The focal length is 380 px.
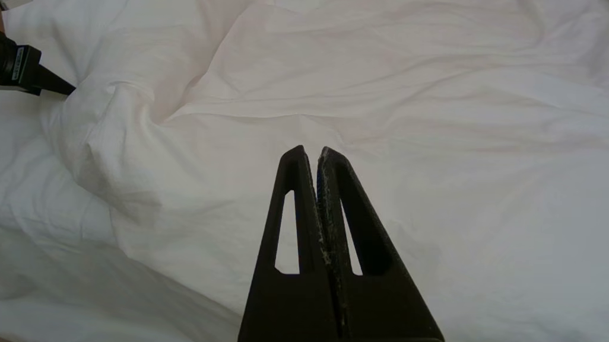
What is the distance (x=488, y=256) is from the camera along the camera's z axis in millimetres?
358

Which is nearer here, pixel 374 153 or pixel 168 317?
pixel 374 153

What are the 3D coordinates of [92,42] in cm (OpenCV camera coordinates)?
(-30.3, -18.4, 53.3)

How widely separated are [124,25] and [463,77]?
474 mm

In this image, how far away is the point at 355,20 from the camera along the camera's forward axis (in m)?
0.70

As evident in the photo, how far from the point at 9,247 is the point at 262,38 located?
466 millimetres

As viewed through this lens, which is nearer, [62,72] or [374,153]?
[374,153]

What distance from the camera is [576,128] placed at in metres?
0.45

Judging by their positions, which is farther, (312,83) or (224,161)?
(312,83)

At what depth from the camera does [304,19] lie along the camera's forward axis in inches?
27.29

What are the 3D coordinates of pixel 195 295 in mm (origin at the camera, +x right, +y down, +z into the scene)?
(-102, 116, 352)

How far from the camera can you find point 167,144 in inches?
13.62

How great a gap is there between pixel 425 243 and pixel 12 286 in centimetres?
58.4

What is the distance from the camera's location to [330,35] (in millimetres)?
645

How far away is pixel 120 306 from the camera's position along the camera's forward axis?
0.53 metres

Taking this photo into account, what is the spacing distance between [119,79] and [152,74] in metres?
0.04

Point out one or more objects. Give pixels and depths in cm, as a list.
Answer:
- duvet (381, 79): 55.0 cm

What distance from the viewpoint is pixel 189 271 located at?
0.34 meters
